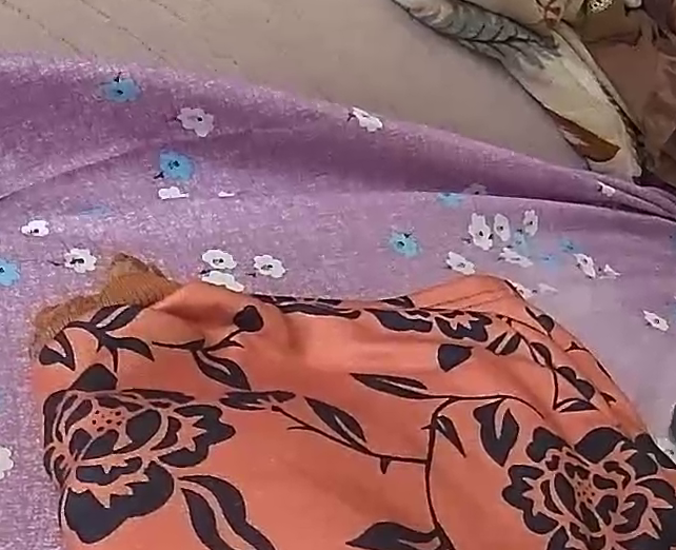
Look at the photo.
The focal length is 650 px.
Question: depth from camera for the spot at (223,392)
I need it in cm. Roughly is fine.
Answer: 20cm

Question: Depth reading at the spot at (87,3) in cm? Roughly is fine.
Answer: 41cm

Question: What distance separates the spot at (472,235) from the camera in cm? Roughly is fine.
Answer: 48cm

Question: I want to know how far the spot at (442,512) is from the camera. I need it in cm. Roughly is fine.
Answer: 18cm

